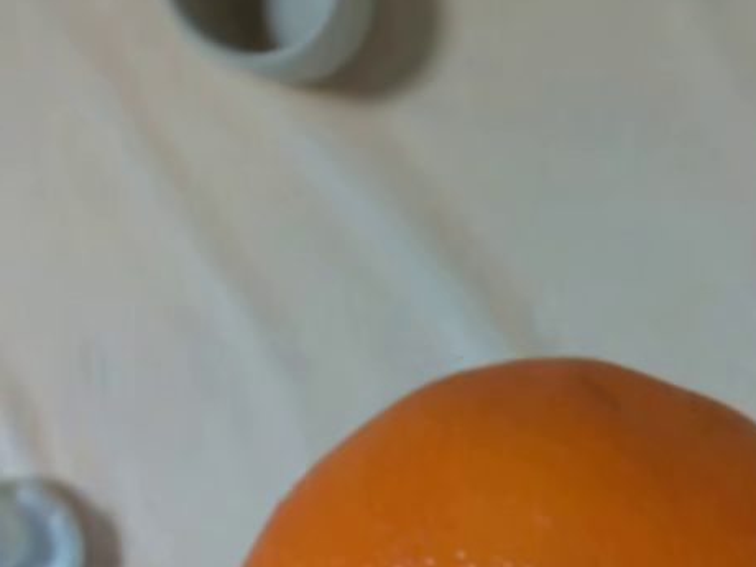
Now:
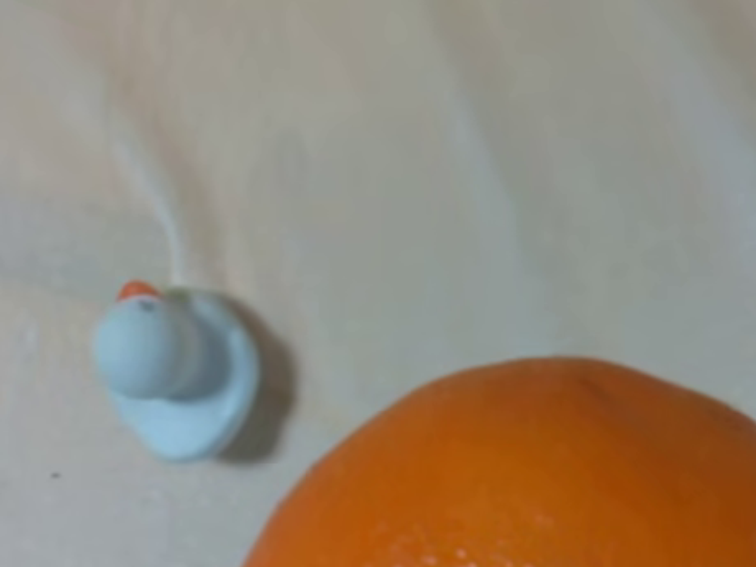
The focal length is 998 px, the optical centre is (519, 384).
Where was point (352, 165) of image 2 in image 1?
[145, 359]
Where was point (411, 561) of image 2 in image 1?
moved
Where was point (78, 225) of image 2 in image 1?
out of view
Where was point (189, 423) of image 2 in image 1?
out of view
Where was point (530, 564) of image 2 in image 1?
moved
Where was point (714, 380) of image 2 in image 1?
hidden
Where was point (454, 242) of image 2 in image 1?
[238, 415]
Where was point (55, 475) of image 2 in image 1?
out of view
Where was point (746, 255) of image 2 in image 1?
hidden
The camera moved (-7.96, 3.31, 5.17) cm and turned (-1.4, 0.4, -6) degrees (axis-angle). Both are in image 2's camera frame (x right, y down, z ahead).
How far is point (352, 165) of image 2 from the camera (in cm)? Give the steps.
Match in image 1: (145, 359)
Lens distortion: small
Corrected for the turn = (145, 359) rotated by (1.4, -0.4, 6) degrees = (142, 295)
Shift in x = 142 - 352 = -210 px
Pixels from centre = 142 - 519 = -377 px
Depth = (focal length * move right - pixels from centre * move ahead) / shift = (998 * (-7.96) - (-377) * 5.17) / (-210) = (-7944.08 - (-1949.09)) / (-210) = -5994.99 / (-210) = 28.5 cm
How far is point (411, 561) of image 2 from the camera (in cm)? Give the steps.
Match in image 1: it moved, so can't triangulate
Depth ≈ 8.2 cm
